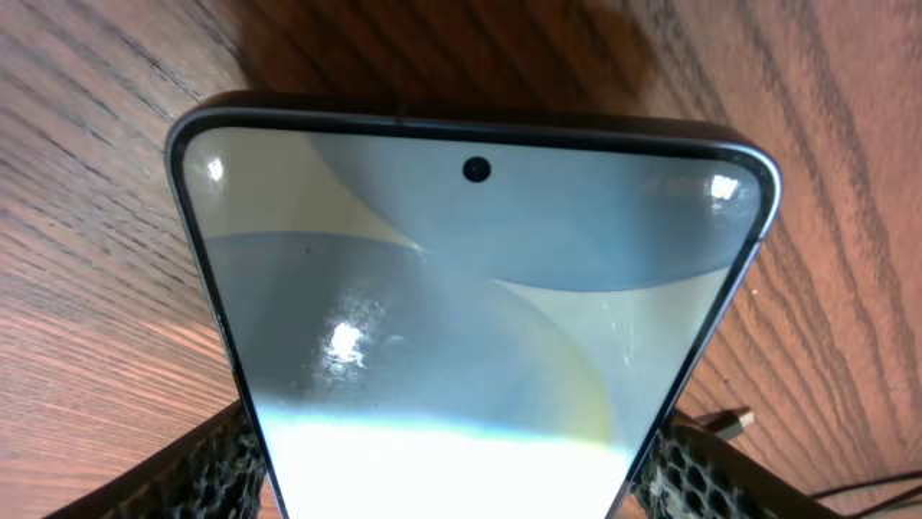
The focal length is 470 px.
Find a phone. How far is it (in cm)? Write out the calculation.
Position in the image: (471, 267)
Edge pixels: (209, 301), (711, 334)
Apparent size = √((711 − 209)² + (334 − 301)²) = 503 px
Physical size ≈ 7.5 cm
Depth = focal length × physical size / apparent size = 470 × 7.5 / 503 = 7.0 cm
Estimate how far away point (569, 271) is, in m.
0.064
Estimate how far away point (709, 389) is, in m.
0.174
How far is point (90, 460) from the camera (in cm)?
16.3
